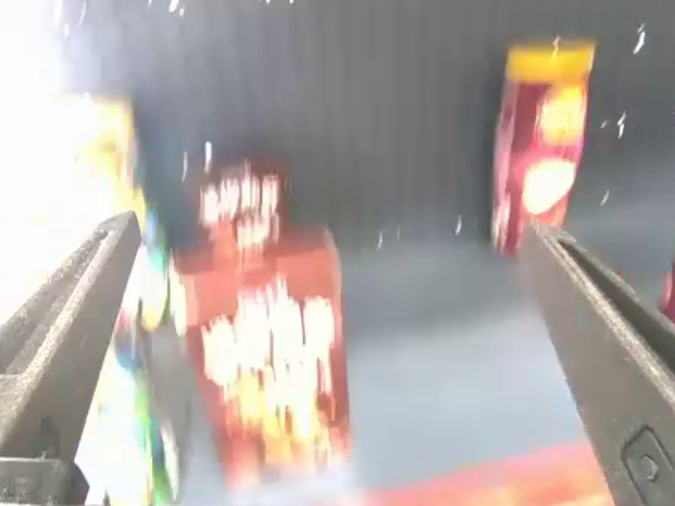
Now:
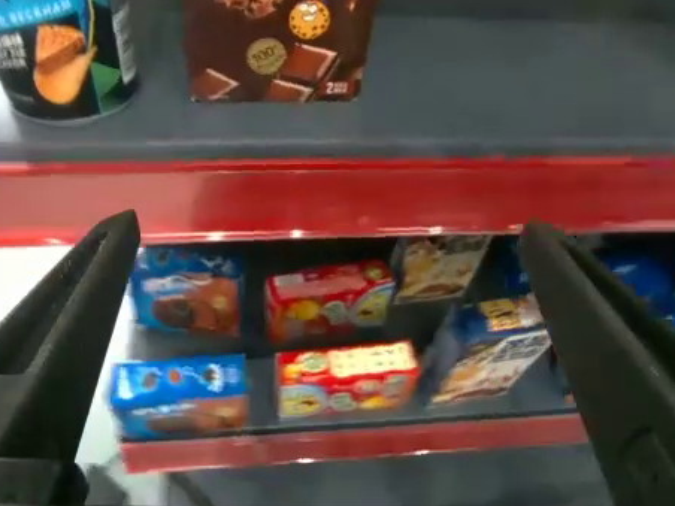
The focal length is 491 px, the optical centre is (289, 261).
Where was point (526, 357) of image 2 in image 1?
out of view
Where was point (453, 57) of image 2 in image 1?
[410, 385]
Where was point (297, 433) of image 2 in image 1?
out of view
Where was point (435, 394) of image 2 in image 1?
out of view
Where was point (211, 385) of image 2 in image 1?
out of view
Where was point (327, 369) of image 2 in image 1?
out of view
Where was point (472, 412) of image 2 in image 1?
out of view
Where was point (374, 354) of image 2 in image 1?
out of view
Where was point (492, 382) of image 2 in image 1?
out of view
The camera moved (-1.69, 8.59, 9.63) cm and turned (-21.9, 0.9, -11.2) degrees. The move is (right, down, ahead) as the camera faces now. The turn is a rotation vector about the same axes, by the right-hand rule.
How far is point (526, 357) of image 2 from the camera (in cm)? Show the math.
Match in image 1: out of view, so can't triangulate
Depth: about 50.7 cm
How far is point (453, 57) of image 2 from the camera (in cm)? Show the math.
Match in image 1: (410, 385)
Lens distortion: small
Without the rotation = (410, 385) rotated by (21.9, -0.9, 11.2) degrees = (391, 215)
Shift in y = 215 - 57 = 158 px
Pixels from centre = 215 - 261 = -46 px
Depth = (focal length * move down - pixels from centre * move ahead) / shift = (491 * 8.59 - (-46) * 9.63) / 158 = (4217.69 - (-442.98)) / 158 = 4660.67 / 158 = 29.5 cm
